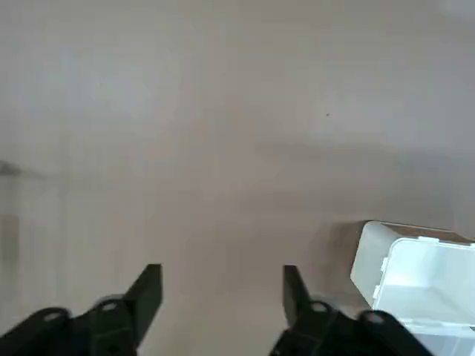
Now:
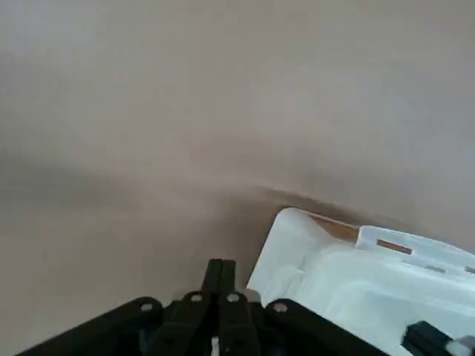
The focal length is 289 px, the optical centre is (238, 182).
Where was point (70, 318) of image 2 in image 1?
[257, 299]
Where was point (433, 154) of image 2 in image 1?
[453, 175]
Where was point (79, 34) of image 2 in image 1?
[256, 157]
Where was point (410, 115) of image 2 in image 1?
[432, 157]
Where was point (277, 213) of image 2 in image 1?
[363, 226]
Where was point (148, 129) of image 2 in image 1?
[291, 193]
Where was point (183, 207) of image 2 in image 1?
[311, 230]
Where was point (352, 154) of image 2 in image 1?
[402, 185]
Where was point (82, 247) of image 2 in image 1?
[262, 259]
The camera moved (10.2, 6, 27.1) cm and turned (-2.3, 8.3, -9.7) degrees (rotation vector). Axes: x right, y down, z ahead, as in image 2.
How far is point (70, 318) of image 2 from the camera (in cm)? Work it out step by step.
Same point in image 1: (257, 299)
Lens distortion: small
Corrected for the turn = (257, 299) rotated by (2.3, -8.3, 9.7) degrees = (196, 284)
Shift in x = 196 - 70 = 126 px
Pixels from centre = 196 - 238 = -42 px
Depth = (focal length × move right - pixels from centre × move ahead) / shift = (289 × 10.2 - (-42) × 27.1) / 126 = (2947.8 - (-1138.2)) / 126 = 4086 / 126 = 32.4 cm
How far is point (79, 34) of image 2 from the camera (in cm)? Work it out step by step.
Same point in image 1: (256, 157)
Lens distortion: small
Corrected for the turn = (256, 157) rotated by (2.3, -8.3, 9.7) degrees = (219, 145)
Shift in x = 219 - 79 = 140 px
Pixels from centre = 219 - 238 = -19 px
Depth = (focal length × move right - pixels from centre × move ahead) / shift = (289 × 10.2 - (-19) × 27.1) / 140 = (2947.8 - (-514.9)) / 140 = 3462.7 / 140 = 24.7 cm
